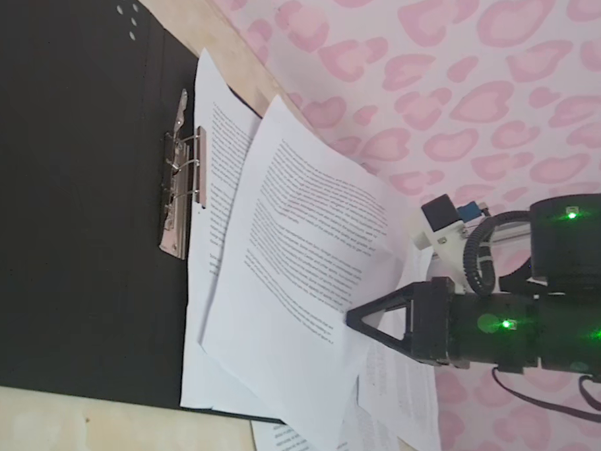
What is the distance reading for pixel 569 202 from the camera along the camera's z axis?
0.409m

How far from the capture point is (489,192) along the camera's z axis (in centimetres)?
86.7

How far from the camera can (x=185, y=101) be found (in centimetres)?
39.0

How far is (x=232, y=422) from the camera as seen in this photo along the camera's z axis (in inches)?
13.25

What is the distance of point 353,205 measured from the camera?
59.6cm

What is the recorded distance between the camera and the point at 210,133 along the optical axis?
41.4cm

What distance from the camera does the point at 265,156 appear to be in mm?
497

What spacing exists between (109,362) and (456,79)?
1.897 ft

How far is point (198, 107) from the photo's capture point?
40.8 cm

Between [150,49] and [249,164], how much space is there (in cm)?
14.7

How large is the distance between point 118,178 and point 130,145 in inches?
1.28

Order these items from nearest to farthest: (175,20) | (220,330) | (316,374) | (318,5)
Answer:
(220,330) → (175,20) → (316,374) → (318,5)

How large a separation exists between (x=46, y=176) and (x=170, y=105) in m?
0.154

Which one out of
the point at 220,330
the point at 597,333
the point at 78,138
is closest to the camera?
the point at 78,138

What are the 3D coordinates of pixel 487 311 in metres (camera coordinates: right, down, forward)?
(0.144, 0.067, 0.414)

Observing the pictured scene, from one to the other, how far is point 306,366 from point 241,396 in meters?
0.119

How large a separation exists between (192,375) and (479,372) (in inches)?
26.87

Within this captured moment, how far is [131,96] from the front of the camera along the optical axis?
0.328 metres

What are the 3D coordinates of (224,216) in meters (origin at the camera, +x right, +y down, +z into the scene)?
(-0.073, -0.008, 0.404)

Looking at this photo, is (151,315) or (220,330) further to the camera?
(220,330)

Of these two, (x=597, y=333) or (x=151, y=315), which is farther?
(x=597, y=333)

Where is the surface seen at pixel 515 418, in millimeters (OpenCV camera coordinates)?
(324, 290, 813)

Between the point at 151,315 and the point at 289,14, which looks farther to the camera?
the point at 289,14
